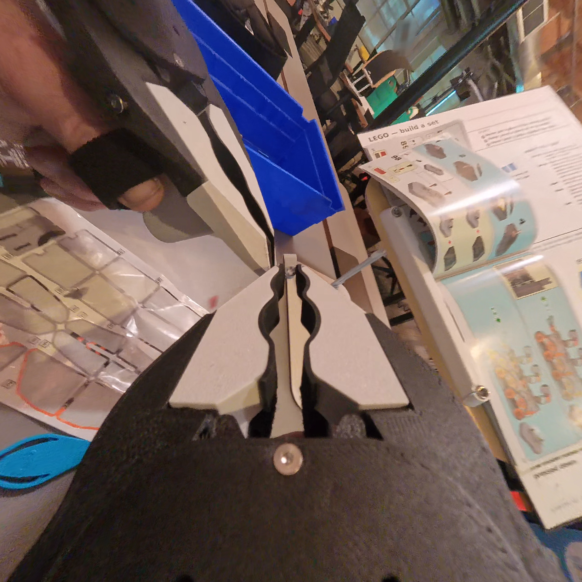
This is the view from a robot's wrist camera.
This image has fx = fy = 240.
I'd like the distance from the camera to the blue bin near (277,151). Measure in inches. 19 inches
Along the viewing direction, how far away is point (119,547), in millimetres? 39 millimetres
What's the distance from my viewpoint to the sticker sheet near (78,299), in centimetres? 19 centimetres
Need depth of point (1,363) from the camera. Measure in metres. 0.15 metres
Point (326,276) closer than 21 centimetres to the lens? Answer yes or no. no
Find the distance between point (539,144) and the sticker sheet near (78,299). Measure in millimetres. 525 millimetres
